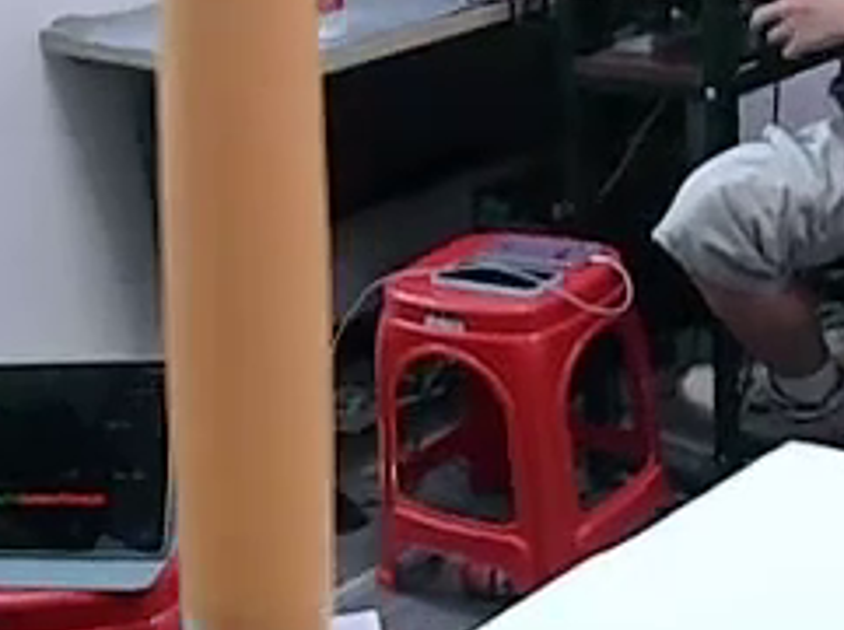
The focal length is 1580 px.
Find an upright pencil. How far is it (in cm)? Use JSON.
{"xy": [239, 166], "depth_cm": 10.8}
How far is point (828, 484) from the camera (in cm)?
83.1
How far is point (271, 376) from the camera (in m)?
0.113
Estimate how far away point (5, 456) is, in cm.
173.7
